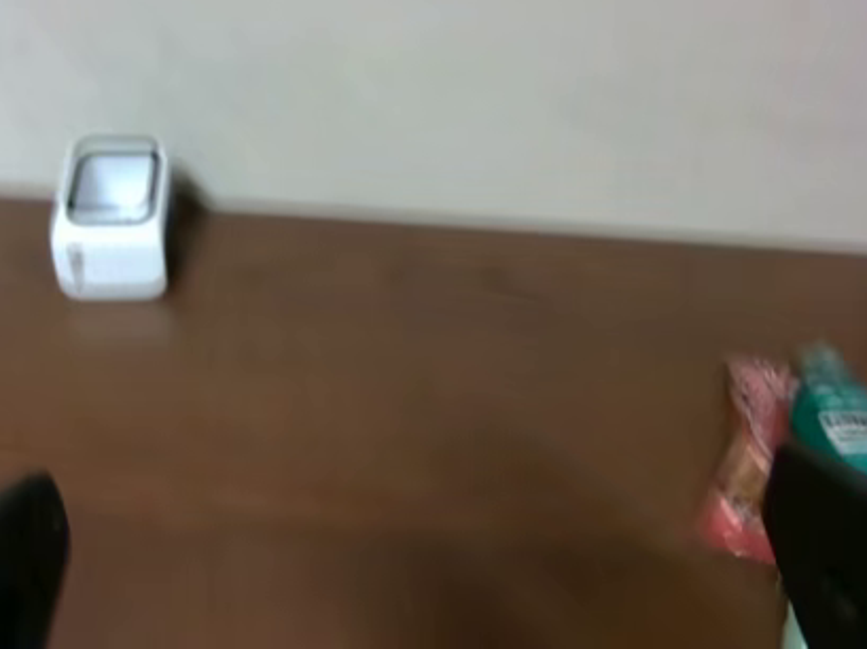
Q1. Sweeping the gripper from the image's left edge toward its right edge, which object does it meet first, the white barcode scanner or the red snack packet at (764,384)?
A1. The white barcode scanner.

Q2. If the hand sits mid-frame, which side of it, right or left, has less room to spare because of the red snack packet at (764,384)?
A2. Right.

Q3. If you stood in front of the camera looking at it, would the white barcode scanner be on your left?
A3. No.

